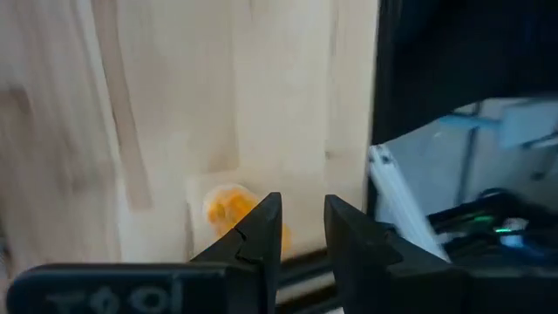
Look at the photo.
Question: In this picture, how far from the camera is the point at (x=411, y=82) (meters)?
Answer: 0.32

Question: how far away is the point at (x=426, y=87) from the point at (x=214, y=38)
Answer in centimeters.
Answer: 25

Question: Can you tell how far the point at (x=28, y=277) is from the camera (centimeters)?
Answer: 4

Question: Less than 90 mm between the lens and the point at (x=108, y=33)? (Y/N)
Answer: N

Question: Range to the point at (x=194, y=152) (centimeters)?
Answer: 24

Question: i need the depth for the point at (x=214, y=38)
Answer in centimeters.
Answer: 22

